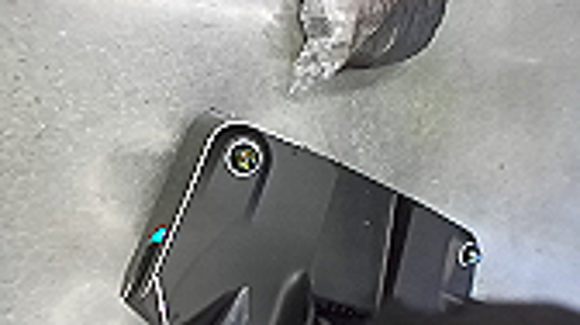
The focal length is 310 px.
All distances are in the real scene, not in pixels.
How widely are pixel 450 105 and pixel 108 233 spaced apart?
1070 mm

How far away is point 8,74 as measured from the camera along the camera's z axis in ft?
1.981

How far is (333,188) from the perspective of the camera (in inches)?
21.22

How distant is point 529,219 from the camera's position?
128.4cm

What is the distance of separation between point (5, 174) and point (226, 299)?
2.431 feet

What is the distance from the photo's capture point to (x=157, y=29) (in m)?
0.699

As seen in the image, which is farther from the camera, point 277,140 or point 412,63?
point 412,63

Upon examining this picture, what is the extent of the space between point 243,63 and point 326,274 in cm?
52.3

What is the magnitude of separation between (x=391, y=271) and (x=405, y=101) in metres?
0.573

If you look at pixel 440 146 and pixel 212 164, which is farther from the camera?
pixel 440 146

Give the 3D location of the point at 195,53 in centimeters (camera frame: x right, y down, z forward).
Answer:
(-22.1, -25.3, 72.8)

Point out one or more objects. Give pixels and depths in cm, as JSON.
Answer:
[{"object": "trash bag", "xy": [381, 32], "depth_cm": 69.0}]

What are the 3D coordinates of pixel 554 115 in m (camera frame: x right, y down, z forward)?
(1.100, -0.195, 1.304)

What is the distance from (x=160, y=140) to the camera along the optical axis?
709 millimetres

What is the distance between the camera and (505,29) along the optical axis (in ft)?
3.773

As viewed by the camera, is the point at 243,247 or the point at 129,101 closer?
the point at 243,247

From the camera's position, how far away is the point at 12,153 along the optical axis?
0.613 metres

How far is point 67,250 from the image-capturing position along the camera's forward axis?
25.84 inches
